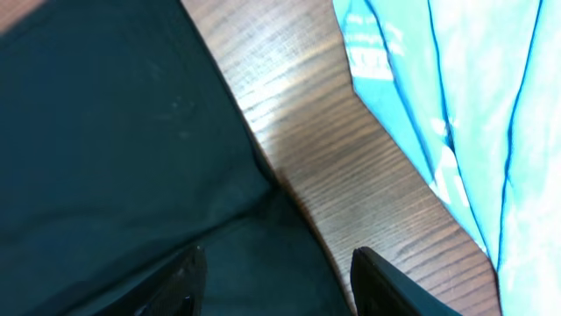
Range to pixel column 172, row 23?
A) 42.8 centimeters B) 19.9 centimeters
B) 19.9 centimeters
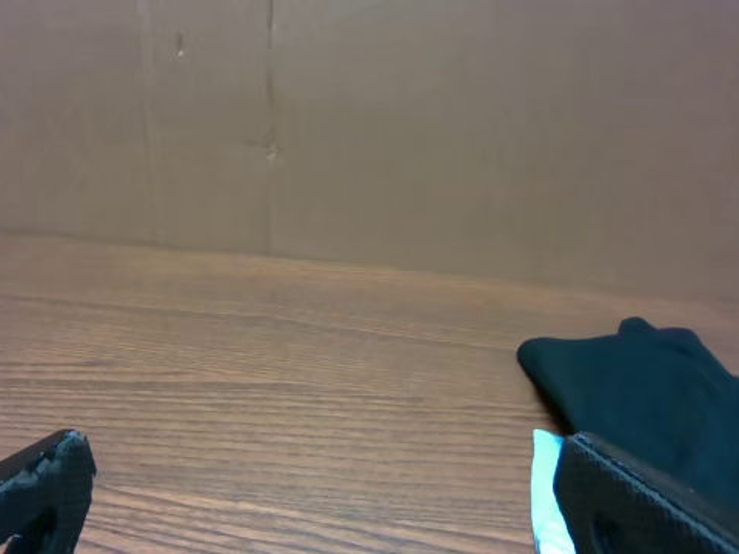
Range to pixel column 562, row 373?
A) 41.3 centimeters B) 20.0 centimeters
A) 41.3 centimeters
